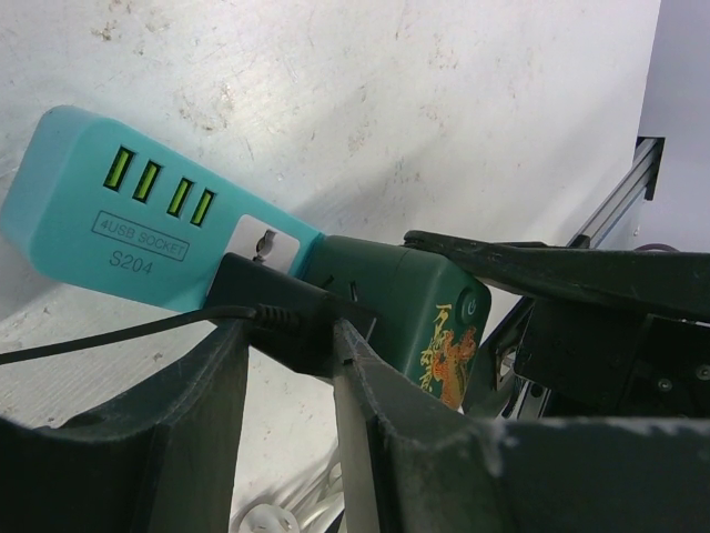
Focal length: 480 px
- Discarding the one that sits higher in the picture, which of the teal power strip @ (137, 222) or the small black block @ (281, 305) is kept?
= the small black block
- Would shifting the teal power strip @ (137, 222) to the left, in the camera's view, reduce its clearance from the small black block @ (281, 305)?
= no
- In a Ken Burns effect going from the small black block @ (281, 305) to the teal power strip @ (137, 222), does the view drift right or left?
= left
